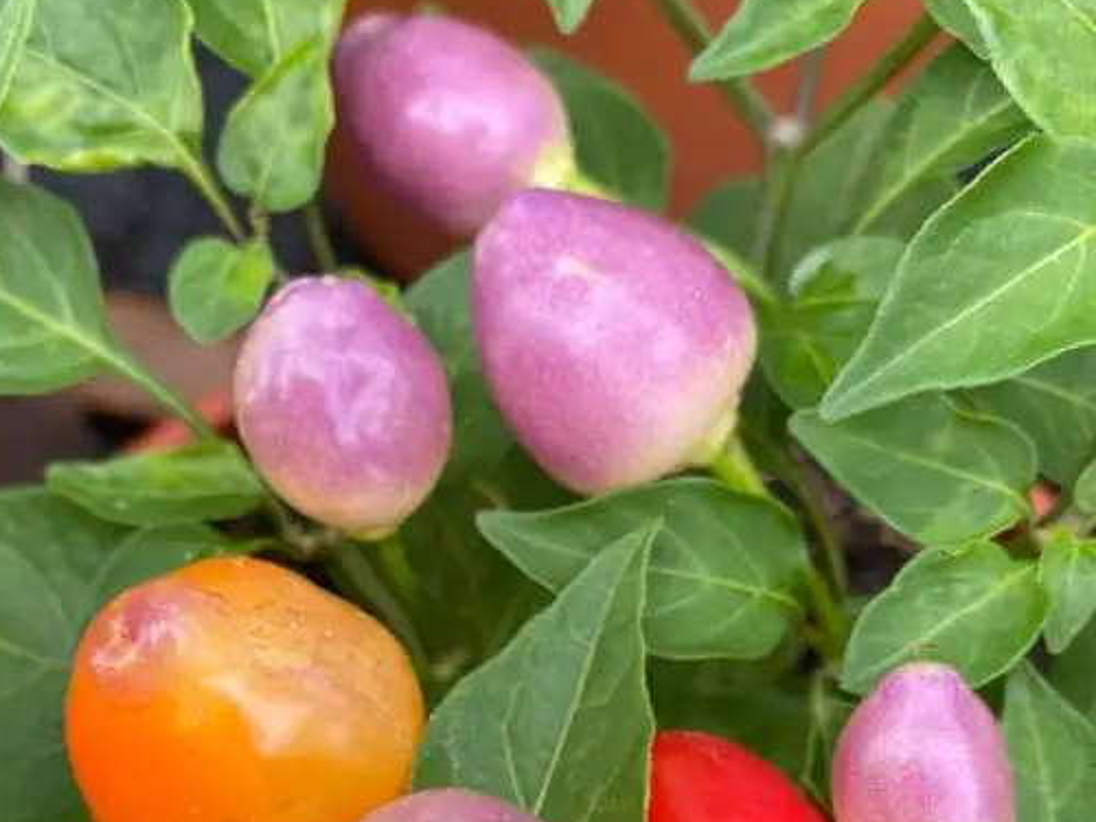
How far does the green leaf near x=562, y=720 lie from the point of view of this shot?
19.0 cm
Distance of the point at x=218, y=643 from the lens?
18.6 cm
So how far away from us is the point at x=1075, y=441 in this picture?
21.7 cm
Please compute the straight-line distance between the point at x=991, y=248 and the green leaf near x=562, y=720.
3.8 cm
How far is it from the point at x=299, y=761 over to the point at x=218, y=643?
0.9 cm
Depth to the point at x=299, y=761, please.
18.8 cm
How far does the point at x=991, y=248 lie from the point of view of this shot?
17.9 cm
